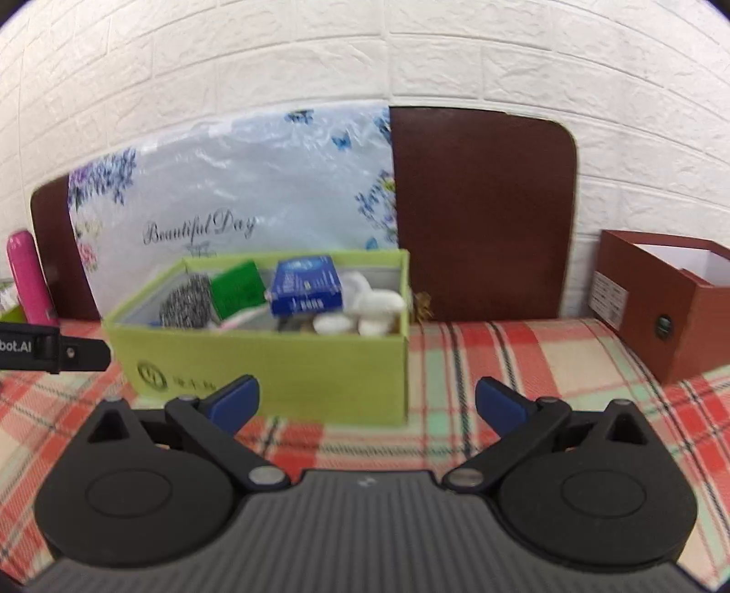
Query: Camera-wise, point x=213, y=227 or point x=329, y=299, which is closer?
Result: Point x=329, y=299, it seems.
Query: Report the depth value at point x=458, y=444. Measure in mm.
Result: 233 millimeters from the camera.
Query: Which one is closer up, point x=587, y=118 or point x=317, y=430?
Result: Point x=317, y=430.
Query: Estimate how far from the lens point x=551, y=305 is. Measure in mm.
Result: I'd estimate 376 millimeters.
